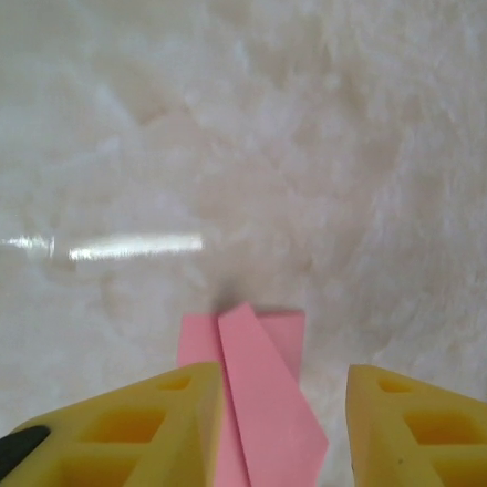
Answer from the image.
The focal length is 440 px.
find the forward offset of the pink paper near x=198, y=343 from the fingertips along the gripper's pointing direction about 11.8 centimetres
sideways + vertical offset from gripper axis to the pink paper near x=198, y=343 4.8 centimetres to the left; 9.3 centimetres down
